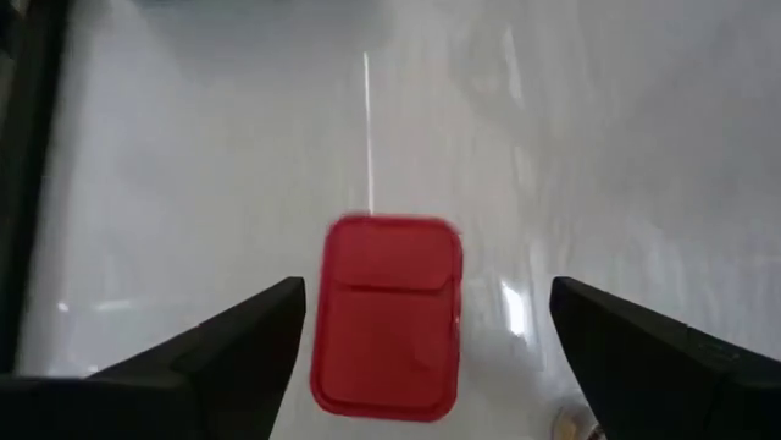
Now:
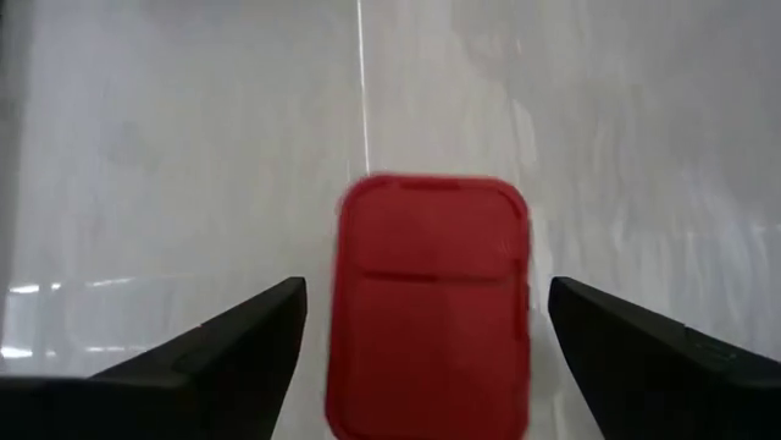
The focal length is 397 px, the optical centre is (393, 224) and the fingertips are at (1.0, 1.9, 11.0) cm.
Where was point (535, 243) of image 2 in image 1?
[471, 265]
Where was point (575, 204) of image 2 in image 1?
[521, 237]
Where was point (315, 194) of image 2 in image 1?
[310, 227]
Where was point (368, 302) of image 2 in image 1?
[344, 308]
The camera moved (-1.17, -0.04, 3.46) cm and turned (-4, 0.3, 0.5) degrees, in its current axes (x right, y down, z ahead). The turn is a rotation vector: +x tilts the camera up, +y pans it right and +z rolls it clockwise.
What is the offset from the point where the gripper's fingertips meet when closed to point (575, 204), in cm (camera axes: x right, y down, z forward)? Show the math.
In image 1: (521, 237)
Lens distortion: small
With the camera's turn undone = (521, 237) rotated by (4, -0.3, -0.5) degrees = (519, 208)
Disparity in x = 519 − 575 = -56 px
Pixels from centre = 519 − 393 = 126 px
Depth = (focal length × move right − pixels from centre × move ahead) ÷ disparity = (397 × (-1.17) − 126 × 3.46) ÷ (-56) = (-464.49 − 435.96) ÷ (-56) = -900.45 ÷ (-56) = 16.1 cm
Right of the camera = (x − centre x) × depth ÷ focal length = (575 − 393) × 16.1 ÷ 397 = 7.4 cm
Down from the camera = (y − centre y) × depth ÷ focal length = (204 − 224) × 16.1 ÷ 397 = -0.8 cm
Offset = (right, down, depth) − fingertips = (7.4, -0.8, 16.1) − (1.0, 1.9, 11.0) = (6.4, -2.7, 5.1) cm
Between the fingers? no
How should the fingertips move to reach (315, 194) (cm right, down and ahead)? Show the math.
In image 1: (310, 227)
Lens distortion: small
With the camera's turn undone = (310, 227) rotated by (4, -0.3, -0.5) degrees = (308, 200)
Disparity in x = 308 − 315 = -7 px, too small to triangulate
Depth by eye ≈ 17.1 cm
Right of the camera = (x − centre x) × depth ÷ focal length = (315 − 393) × 17.1 ÷ 397 = -3.4 cm
Down from the camera = (y − centre y) × depth ÷ focal length = (194 − 224) × 17.1 ÷ 397 = -1.3 cm
Offset = (right, down, depth) − fingertips = (-3.4, -1.3, 17.1) − (1.0, 1.9, 11.0) = (-4.4, -3.2, 6.1) cm
Between the fingers? no
